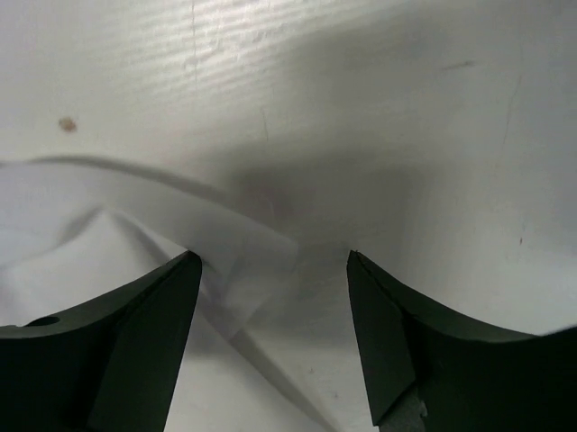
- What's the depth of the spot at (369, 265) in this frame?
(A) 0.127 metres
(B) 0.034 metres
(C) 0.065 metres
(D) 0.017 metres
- (A)
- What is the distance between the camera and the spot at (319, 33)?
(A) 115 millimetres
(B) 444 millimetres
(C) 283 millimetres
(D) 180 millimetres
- (A)
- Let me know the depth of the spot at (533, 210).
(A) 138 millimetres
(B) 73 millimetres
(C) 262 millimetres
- (A)
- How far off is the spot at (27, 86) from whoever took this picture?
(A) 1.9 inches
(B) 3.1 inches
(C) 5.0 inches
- (C)
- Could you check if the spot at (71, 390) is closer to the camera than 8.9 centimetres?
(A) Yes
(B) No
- (A)
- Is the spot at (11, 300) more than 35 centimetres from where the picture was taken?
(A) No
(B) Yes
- (A)
